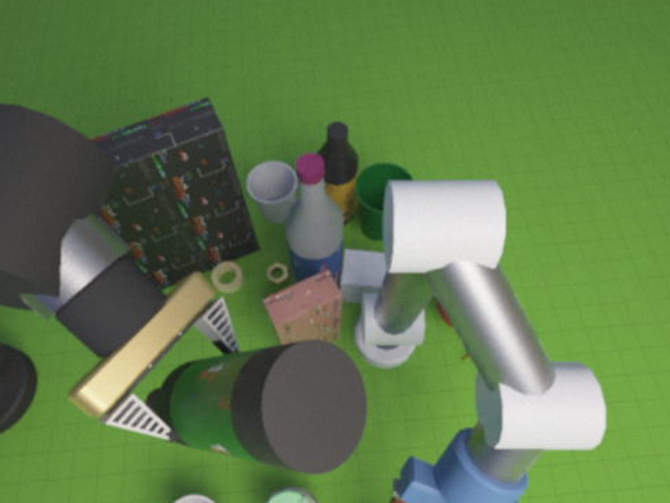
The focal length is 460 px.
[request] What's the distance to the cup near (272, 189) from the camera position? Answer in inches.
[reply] 31.8
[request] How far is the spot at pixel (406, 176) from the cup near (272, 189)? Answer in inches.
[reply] 9.3
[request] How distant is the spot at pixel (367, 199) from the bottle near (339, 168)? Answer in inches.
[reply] 5.1
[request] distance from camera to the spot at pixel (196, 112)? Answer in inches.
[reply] 20.6
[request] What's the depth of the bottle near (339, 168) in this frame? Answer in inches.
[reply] 26.1
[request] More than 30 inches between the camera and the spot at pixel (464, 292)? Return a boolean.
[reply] False
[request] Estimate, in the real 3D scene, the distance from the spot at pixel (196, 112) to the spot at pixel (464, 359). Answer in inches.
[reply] 19.8
